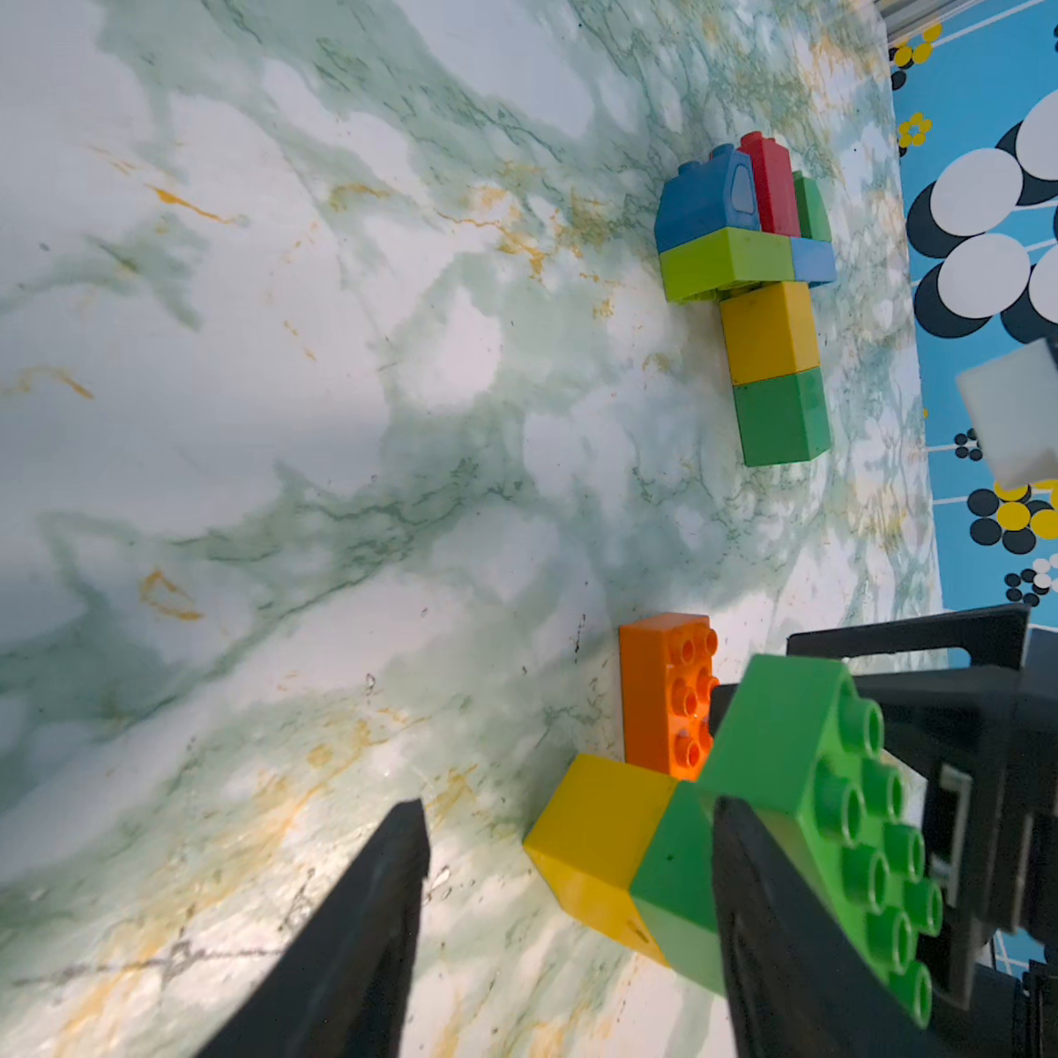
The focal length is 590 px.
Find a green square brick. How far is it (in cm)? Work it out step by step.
Pixel: (780, 406)
Opposite edges: (739, 425), (827, 412)
Apparent size = √((827 − 739)² + (425 − 412)²) = 89 px
True size ≈ 4.0 cm
Depth = focal length × true size / apparent size = 590 × 4.0 / 89 = 26.5 cm
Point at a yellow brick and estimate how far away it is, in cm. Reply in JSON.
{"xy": [598, 824], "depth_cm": 16.5}
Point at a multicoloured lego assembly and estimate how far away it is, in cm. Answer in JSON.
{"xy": [739, 222], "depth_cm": 23.1}
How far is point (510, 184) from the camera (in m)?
0.18
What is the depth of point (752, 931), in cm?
7.7
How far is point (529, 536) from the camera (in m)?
0.18
